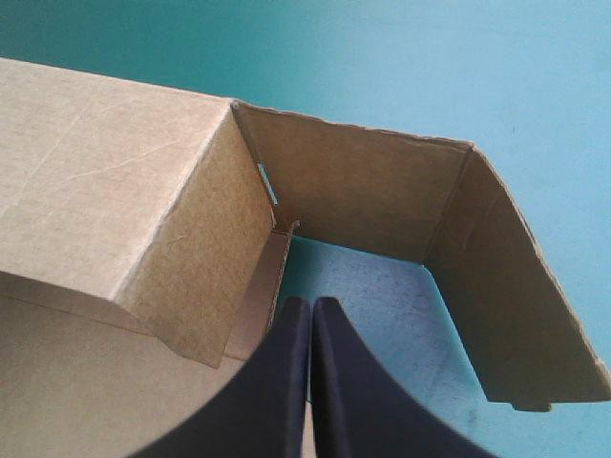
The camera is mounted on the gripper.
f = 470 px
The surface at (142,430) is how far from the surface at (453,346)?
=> 23.5 cm
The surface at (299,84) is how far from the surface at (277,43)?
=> 4.6 cm
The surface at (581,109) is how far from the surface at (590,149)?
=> 3.3 cm
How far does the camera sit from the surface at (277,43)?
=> 42.1 cm
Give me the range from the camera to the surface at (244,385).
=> 7.8 cm
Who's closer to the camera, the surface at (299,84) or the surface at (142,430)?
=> the surface at (142,430)
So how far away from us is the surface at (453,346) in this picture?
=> 33.8 cm
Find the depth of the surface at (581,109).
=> 37.1 cm
